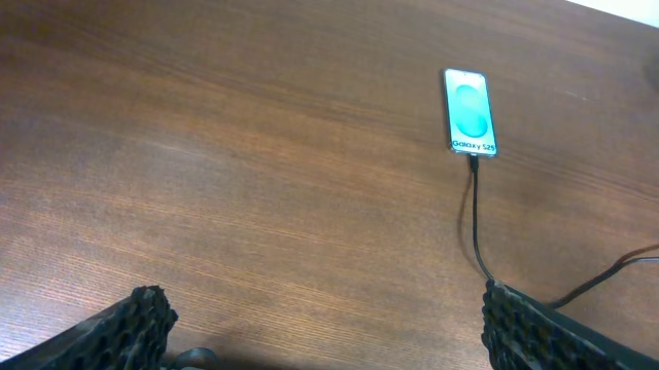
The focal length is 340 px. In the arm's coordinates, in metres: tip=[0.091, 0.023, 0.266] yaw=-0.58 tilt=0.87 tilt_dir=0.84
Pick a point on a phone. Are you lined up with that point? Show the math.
Phone: at (472, 137)
Going straight down, the gripper lands at: (281, 319)
Gap right in the image ~ 0.255 m
Gap up in the image ~ 0.246 m
Image right, in the arm's axes = (cos(yaw), sin(yaw)) = (cos(-0.58), sin(-0.58)) = (0.836, -0.548)
Image up, in the arm's axes = (-sin(yaw), cos(yaw)) = (0.548, 0.836)
Move = gap right * image right + gap up * image up = 0.255 * (0.836, -0.548) + 0.246 * (0.548, 0.836) = (0.348, 0.066) m
Target = tip + move = (0.091, 0.023) + (0.348, 0.066) = (0.439, 0.089) m
Distance to move = sqrt(0.348**2 + 0.066**2) = 0.354 m
Lined up (within 0.02 m)? 0.354 >= 0.02, so no
